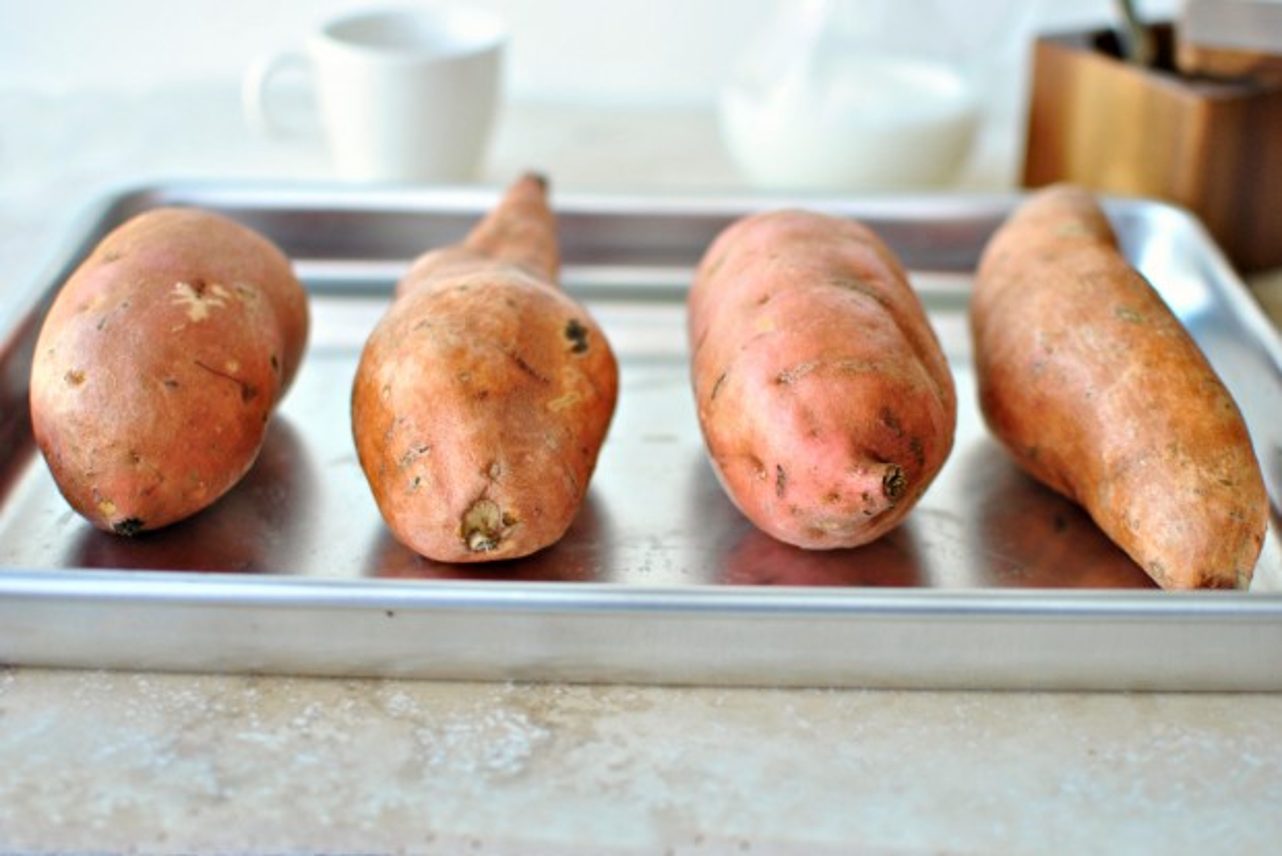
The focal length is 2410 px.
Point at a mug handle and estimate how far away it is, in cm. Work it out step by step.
Position in the image: (261, 92)
Edges: (259, 133), (280, 52)
Apparent size = √((280 - 259)² + (133 - 52)²) = 84 px
Actual size ≈ 3.7 cm
Depth = focal length × actual size / apparent size = 2410 × 3.7 / 84 = 106.2 cm
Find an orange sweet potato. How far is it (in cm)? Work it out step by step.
Position in the image: (1115, 395)
Edges: (1008, 222), (1231, 586)
Apparent size = √((1231 - 1008)² + (586 - 222)²) = 427 px
Actual size ≈ 14.1 cm
Depth = focal length × actual size / apparent size = 2410 × 14.1 / 427 = 79.6 cm
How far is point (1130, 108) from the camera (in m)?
1.018
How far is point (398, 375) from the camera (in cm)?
76.8
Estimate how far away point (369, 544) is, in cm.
79.9
